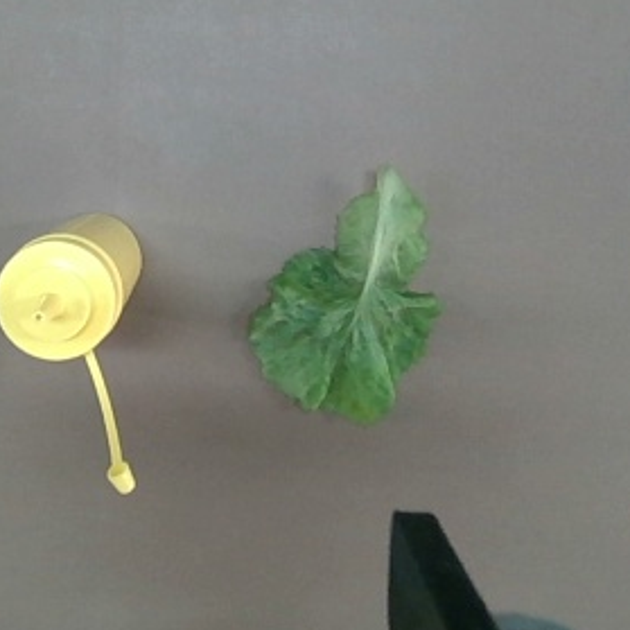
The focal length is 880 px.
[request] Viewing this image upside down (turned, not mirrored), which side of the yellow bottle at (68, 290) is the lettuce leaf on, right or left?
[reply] left
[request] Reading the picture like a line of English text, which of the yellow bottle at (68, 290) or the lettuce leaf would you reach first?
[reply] the yellow bottle
